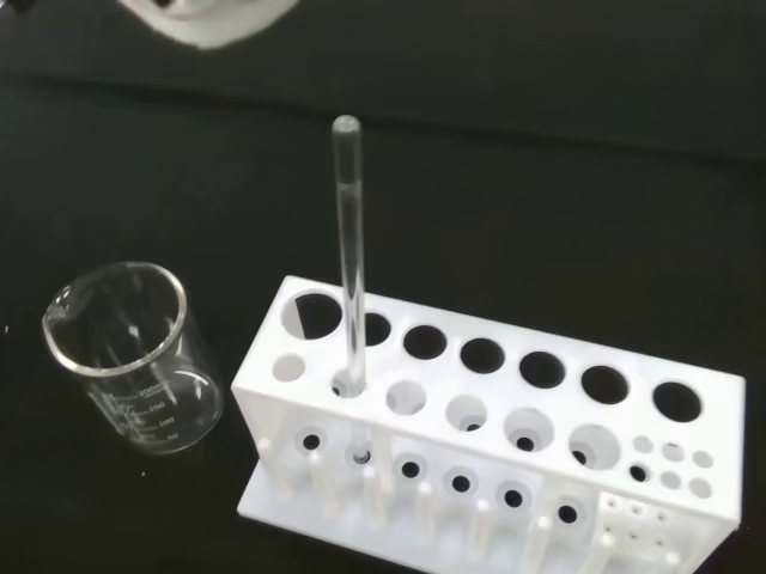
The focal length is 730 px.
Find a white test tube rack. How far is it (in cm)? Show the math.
Pixel: (503, 444)
Endpoints: (233, 395), (741, 509)
Span in the image = √((741 - 233)² + (509 - 395)²) = 521 px
Actual span ≈ 22.7 cm
Distance from the camera = focal length · actual span / span in the image = 730 · 22.7 / 521 = 31.8 cm
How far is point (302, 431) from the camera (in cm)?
42.0
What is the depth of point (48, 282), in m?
0.503
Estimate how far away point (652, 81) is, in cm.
59.4
